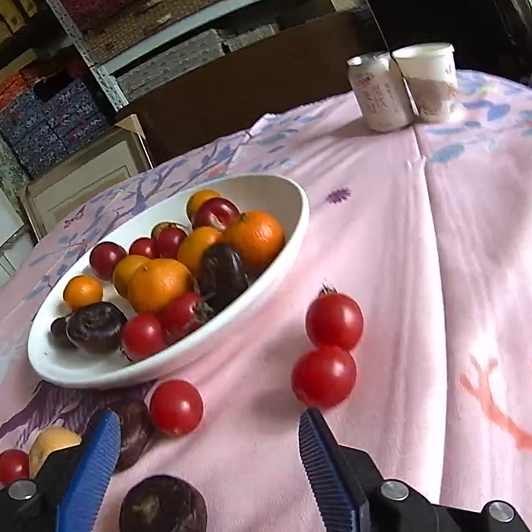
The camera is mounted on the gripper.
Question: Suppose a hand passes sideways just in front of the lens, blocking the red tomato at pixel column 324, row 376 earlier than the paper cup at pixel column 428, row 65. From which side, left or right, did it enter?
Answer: left

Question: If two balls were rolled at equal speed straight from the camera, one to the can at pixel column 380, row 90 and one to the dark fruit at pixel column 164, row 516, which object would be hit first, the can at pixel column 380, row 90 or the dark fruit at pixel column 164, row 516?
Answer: the dark fruit

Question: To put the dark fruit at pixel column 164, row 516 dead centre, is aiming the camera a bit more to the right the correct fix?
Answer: no

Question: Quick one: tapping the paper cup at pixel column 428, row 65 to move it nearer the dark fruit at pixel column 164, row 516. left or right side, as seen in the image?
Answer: right

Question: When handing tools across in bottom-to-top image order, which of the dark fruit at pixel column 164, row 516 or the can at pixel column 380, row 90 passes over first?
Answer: the dark fruit

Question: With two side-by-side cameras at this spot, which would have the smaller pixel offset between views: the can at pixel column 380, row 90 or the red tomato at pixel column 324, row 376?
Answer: the can

